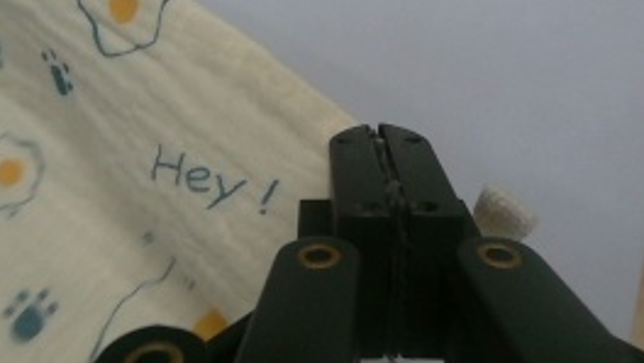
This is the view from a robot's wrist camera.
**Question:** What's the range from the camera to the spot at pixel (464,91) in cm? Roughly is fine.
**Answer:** In camera coordinates, the spot at pixel (464,91) has a depth of 21 cm.

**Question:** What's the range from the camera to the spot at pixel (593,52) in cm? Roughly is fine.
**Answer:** In camera coordinates, the spot at pixel (593,52) has a depth of 21 cm.

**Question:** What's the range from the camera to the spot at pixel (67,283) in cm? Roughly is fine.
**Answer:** In camera coordinates, the spot at pixel (67,283) has a depth of 17 cm.

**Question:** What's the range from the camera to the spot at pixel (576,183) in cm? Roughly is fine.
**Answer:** In camera coordinates, the spot at pixel (576,183) has a depth of 19 cm.

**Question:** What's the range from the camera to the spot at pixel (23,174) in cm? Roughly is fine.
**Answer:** In camera coordinates, the spot at pixel (23,174) has a depth of 19 cm.

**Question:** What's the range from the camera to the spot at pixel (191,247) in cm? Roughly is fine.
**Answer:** In camera coordinates, the spot at pixel (191,247) has a depth of 16 cm.

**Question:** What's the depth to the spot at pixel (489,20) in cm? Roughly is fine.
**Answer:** Looking through the camera, the spot at pixel (489,20) is about 22 cm away.

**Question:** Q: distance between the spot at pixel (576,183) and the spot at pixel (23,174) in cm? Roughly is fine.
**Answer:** The segment joining the spot at pixel (576,183) and the spot at pixel (23,174) has a length of 19 cm.

